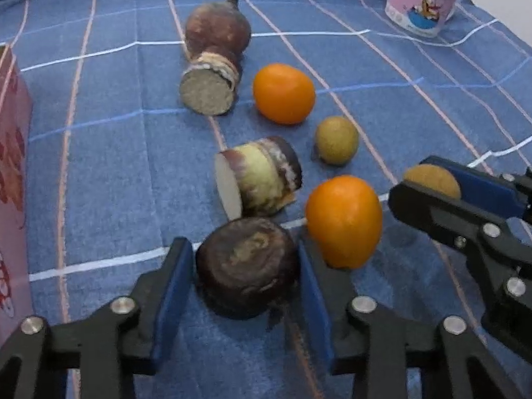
versus the dark round fruit @ (247, 265), the worktop @ (99, 145) in camera depth: farther
The worktop @ (99, 145) is the target; the vertical direction the dark round fruit @ (247, 265) needs to travel in the image is up.
Left/right direction to push the worktop @ (99, 145) to the dark round fruit @ (247, 265): right.
